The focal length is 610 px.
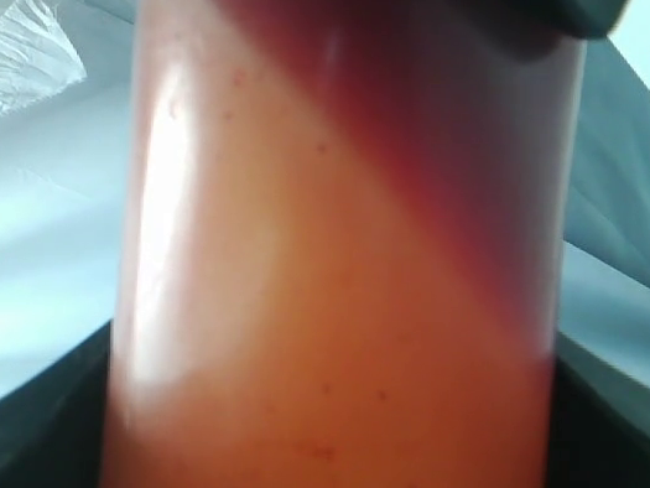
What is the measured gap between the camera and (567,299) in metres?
0.839

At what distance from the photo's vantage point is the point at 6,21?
0.769 m

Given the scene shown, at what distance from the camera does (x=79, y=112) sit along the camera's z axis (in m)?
0.794

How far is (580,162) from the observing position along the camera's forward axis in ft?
2.880

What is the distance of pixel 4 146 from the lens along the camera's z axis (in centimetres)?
77.6

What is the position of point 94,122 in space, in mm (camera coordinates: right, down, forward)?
(-304, -161, 795)

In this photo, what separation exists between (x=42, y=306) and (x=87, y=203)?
13.9cm

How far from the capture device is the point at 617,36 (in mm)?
355

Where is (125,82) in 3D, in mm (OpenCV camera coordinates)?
(-268, -217, 807)

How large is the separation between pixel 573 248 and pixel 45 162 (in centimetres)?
71.6

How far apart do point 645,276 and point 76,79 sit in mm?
816

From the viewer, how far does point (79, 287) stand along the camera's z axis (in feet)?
2.534

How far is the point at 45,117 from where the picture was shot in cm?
78.7

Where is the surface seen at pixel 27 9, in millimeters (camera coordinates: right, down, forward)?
(-384, -304, 774)

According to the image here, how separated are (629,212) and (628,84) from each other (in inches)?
7.49

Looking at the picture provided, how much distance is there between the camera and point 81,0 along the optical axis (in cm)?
80.3
